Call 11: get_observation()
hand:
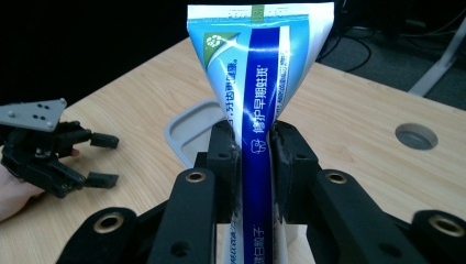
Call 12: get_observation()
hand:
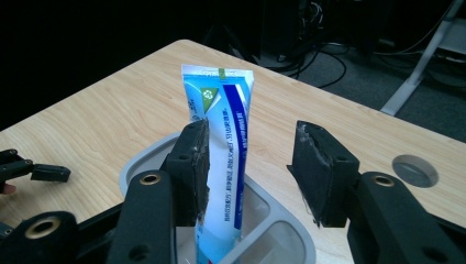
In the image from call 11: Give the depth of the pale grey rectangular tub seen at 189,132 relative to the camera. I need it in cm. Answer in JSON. {"result_cm": 24.9}
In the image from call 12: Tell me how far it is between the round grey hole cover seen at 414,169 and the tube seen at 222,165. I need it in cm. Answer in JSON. {"result_cm": 28.8}
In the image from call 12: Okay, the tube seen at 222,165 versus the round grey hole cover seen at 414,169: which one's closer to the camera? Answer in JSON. {"result": "tube"}
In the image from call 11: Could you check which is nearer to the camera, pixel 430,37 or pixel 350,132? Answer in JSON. {"result": "pixel 350,132"}
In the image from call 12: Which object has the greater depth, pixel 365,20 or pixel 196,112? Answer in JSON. {"result": "pixel 365,20"}
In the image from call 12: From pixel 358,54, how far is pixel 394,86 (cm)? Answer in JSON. {"result_cm": 38.5}
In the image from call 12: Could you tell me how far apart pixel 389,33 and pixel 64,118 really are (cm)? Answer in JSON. {"result_cm": 199.4}
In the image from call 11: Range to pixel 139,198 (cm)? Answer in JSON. {"result_cm": 33.0}
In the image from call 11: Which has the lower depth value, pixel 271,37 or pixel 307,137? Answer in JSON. {"result": "pixel 271,37"}
